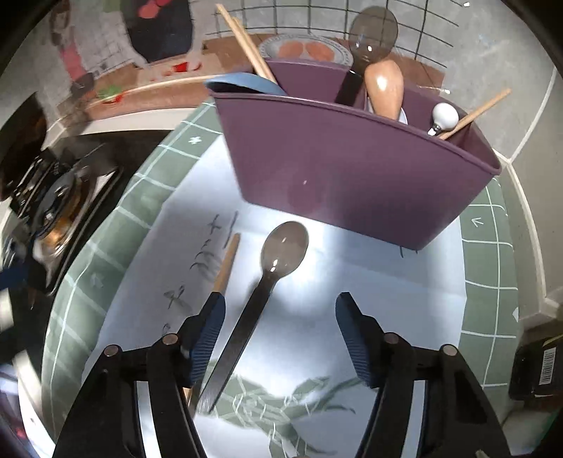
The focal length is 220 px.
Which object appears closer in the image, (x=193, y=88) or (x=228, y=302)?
(x=228, y=302)

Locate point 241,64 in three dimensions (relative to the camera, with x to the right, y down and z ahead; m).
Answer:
(-0.052, -0.235, 0.218)

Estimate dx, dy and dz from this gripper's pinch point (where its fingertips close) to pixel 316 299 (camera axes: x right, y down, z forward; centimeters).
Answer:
(2.4, 0.7, 2.1)

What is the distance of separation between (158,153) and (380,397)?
28.3cm

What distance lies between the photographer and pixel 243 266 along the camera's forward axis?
0.536ft

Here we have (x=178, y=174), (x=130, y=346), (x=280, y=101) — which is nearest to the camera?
(x=280, y=101)

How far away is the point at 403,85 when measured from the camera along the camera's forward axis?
0.353 ft

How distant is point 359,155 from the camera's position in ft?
0.35

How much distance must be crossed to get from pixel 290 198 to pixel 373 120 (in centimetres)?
9.0

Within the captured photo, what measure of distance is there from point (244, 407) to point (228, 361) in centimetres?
3.6

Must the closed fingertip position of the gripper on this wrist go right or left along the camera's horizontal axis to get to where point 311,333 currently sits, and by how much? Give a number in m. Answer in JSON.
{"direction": "right", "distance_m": 0.020}

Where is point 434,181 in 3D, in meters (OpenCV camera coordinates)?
(0.089, -0.034, 0.100)

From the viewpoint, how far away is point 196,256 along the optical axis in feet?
0.55

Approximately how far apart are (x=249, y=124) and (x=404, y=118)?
0.11m

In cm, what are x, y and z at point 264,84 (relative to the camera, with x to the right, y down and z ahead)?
(-0.8, -8.1, 9.2)

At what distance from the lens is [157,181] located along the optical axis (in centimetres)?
20.1

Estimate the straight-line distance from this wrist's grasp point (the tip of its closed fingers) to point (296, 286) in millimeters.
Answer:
28

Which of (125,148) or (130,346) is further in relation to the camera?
(125,148)

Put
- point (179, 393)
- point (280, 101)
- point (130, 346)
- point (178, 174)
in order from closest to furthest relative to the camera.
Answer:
1. point (179, 393)
2. point (280, 101)
3. point (130, 346)
4. point (178, 174)

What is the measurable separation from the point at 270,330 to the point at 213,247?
0.08 metres

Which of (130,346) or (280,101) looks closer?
(280,101)

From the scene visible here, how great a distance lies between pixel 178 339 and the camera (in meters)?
0.07

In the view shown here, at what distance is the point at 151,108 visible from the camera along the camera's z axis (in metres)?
0.31

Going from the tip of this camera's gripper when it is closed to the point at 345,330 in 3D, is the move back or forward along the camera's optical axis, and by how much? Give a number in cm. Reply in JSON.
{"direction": "back", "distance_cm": 3.4}

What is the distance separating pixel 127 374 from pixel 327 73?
215 mm

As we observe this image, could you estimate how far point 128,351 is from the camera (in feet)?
0.21

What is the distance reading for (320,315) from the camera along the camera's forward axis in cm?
14.5
